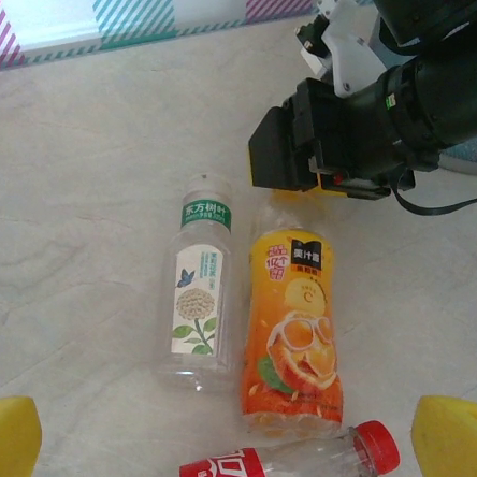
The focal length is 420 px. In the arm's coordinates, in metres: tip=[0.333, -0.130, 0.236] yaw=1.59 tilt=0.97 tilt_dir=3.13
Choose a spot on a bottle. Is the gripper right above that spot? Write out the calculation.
Bottle: pixel (197, 360)
Where the gripper would land: (215, 464)
Offset right in the image ≈ -0.012 m
Offset up in the image ≈ 0.058 m
Image right, in the arm's axes = (cos(yaw), sin(yaw)) = (cos(1.59), sin(1.59)) = (-0.019, 1.000)
Image up, in the arm's axes = (-sin(yaw), cos(yaw)) = (-1.000, -0.019)
Move = offset right * image right + offset up * image up = -0.012 * (-0.019, 1.000) + 0.058 * (-1.000, -0.019) = (-0.058, -0.013) m
Target = tip + move = (0.333, -0.130) + (-0.058, -0.013) = (0.275, -0.143) m
Distance to move = sqrt((-0.058)^2 + (-0.013)^2) = 0.059 m
Lined up (within 0.02 m)? 0.059 >= 0.02, so no
